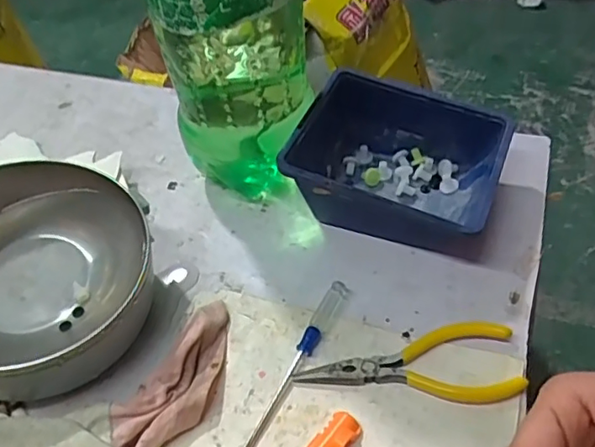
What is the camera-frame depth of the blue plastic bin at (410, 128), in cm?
42.3
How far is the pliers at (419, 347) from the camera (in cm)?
34.1
